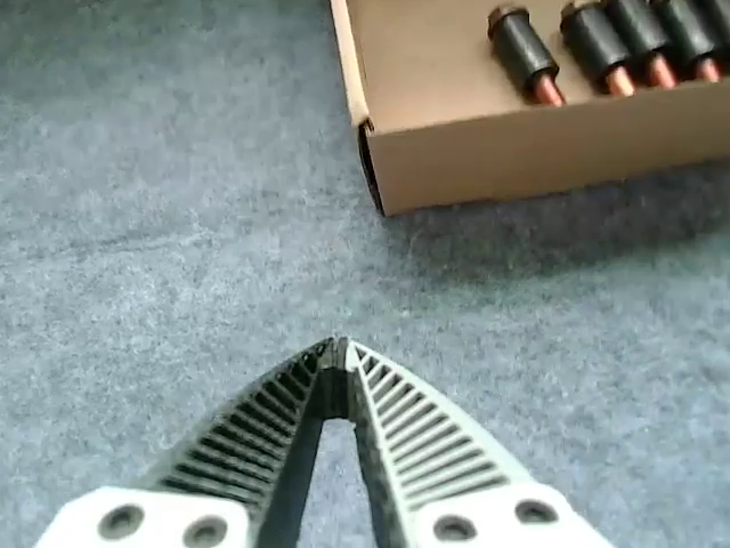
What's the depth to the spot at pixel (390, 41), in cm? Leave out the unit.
23.0
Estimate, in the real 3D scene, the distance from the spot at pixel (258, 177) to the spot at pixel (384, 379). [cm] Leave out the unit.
13.2
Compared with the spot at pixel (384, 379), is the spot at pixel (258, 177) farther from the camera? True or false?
true
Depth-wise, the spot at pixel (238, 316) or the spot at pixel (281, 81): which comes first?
spot at pixel (238, 316)
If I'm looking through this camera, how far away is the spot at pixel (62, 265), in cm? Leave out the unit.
21.3
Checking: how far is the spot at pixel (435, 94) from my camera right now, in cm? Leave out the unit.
21.8
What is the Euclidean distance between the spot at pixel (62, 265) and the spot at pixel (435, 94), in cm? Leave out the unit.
17.0
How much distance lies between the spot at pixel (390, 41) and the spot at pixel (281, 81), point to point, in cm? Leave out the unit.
5.2
